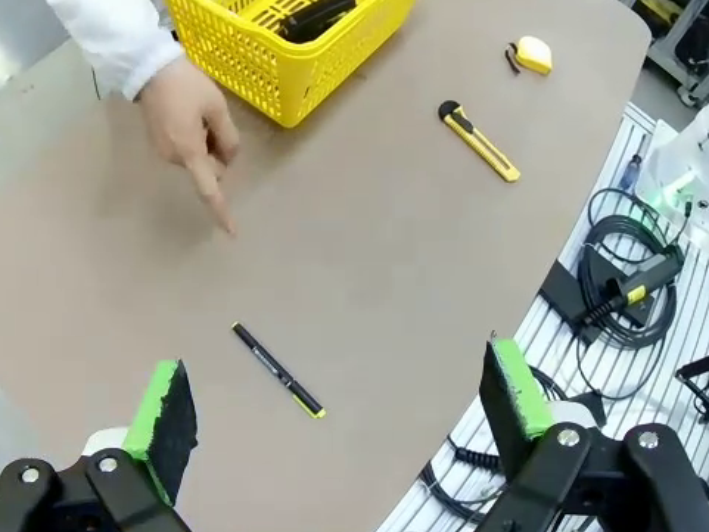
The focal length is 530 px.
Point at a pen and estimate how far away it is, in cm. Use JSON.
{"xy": [277, 372], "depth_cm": 53.0}
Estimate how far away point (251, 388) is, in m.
0.528
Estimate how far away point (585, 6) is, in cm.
87.0
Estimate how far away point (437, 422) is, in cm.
52.2
